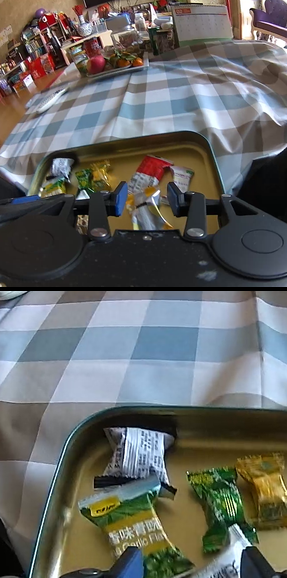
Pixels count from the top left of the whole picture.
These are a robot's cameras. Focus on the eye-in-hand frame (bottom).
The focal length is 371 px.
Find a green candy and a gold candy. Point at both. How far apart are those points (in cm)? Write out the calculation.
Green candy: pixel (219, 505), depth ≈ 22.2 cm
Gold candy: pixel (266, 493), depth ≈ 22.5 cm
Difference across the image ≈ 3.0 cm
Depth difference = 22.5 - 22.2 = 0.3 cm
Straight-line distance = √(difference across the image² + depth difference²) = √(3.0² + 0.3²) = 3.0 cm
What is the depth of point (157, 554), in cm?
20.3
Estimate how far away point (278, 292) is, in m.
0.442
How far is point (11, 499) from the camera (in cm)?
26.4
